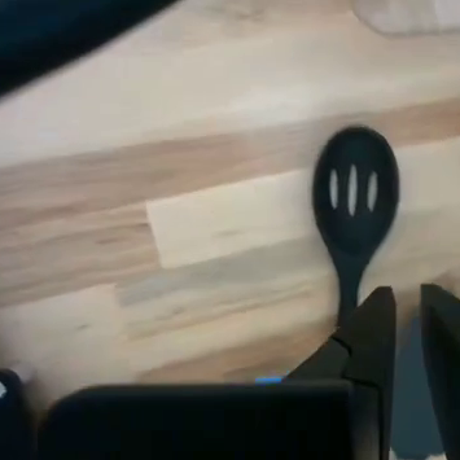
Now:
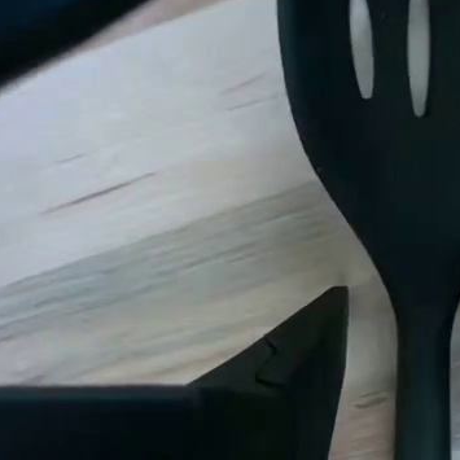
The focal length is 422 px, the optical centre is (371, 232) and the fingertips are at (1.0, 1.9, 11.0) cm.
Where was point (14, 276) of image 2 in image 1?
[186, 262]
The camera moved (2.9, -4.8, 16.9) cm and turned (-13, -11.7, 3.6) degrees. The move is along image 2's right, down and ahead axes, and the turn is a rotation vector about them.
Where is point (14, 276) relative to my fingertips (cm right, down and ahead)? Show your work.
In image 1: (186, 262)
Lens distortion: small
With the camera's turn undone = (186, 262) rotated by (13, 11.7, -3.6) degrees = (280, 175)
Disparity in x = 280 - 14 = 266 px
Pixels from centre = 280 - 371 = -91 px
Depth = (focal length * move right - pixels from centre * move ahead) / disparity = (422 * 2.9 - (-91) * 16.9) / 266 = (1223.8 - (-1537.9)) / 266 = 2761.7 / 266 = 10.4 cm
Right of the camera = (x - centre x) * depth / focal length = (14 - 371) * 10.4 / 422 = -8.8 cm
Down from the camera = (y - centre y) * depth / focal length = (276 - 232) * 10.4 / 422 = 1.1 cm
From the fingertips = (right, down, depth) - fingertips = (-8.8, 1.1, 10.4) - (1.0, 1.9, 11.0) = (-9.8, -0.8, -0.6) cm
Is that point where the fingertips would close? no
